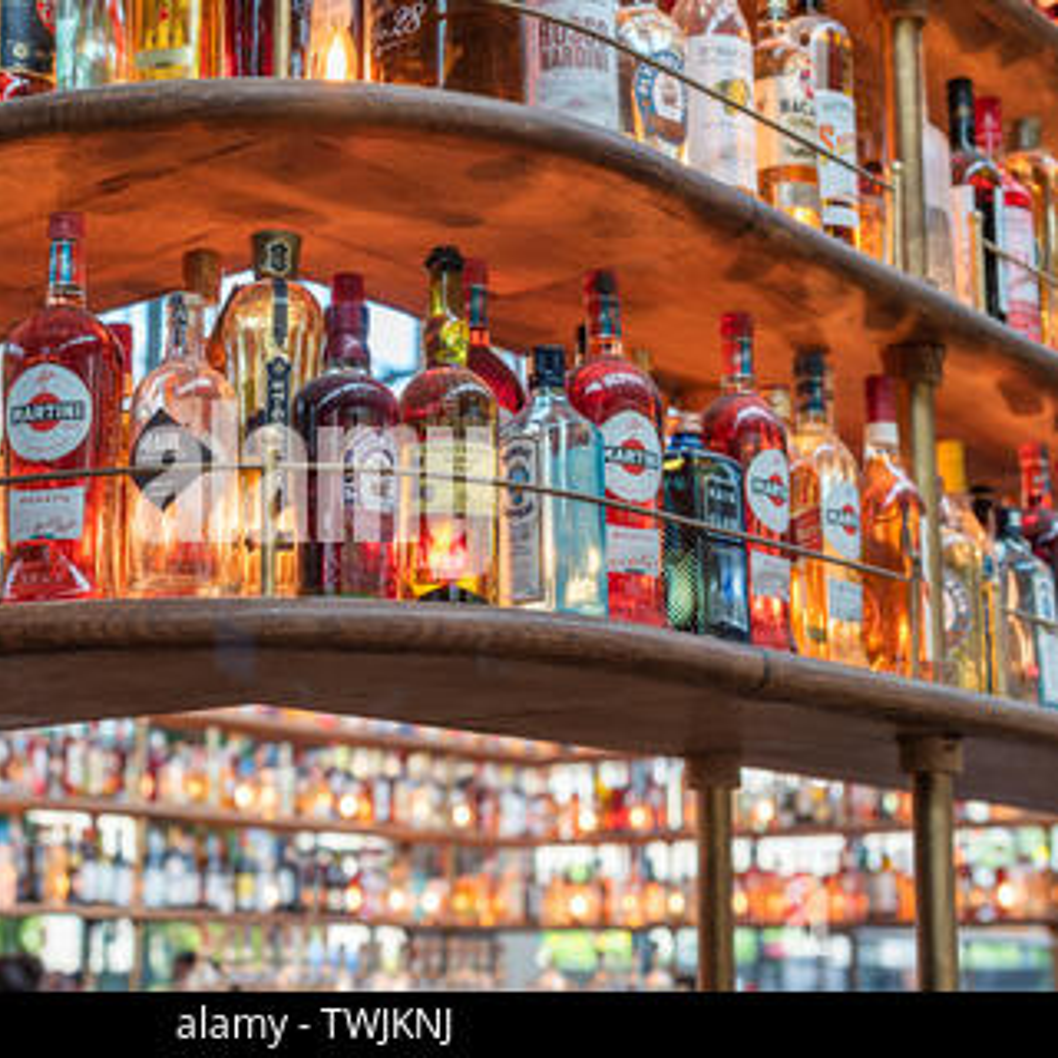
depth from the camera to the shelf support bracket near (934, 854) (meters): 2.65
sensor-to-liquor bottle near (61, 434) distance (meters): 2.32
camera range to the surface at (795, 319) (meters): 2.73
